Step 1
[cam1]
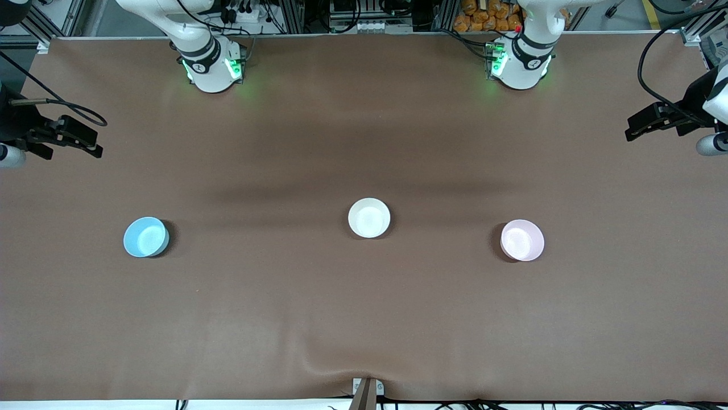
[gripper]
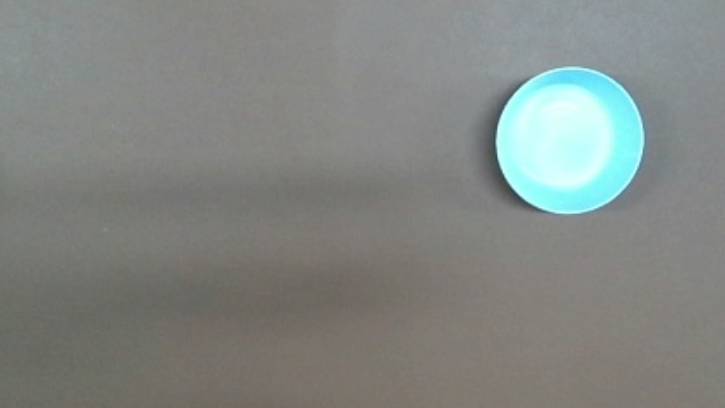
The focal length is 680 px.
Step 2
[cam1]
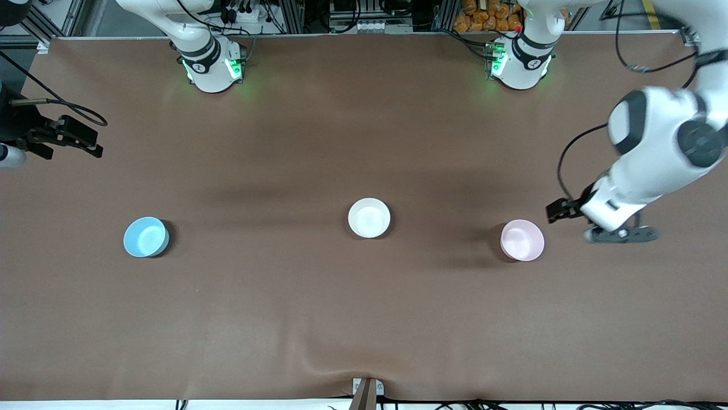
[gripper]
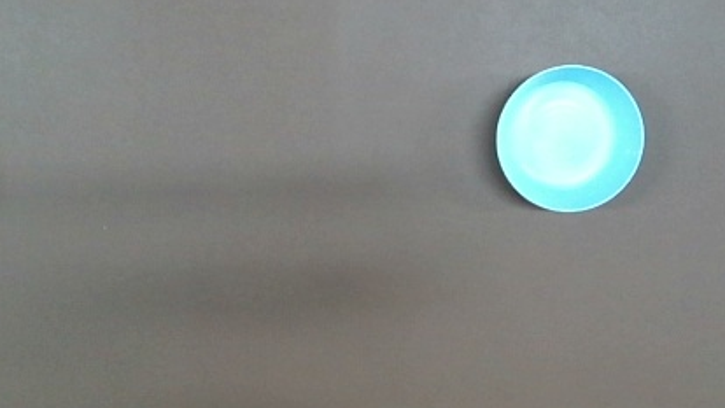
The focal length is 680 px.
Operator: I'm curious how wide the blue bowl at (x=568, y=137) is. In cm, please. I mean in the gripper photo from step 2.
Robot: Somewhere near 12.5 cm.
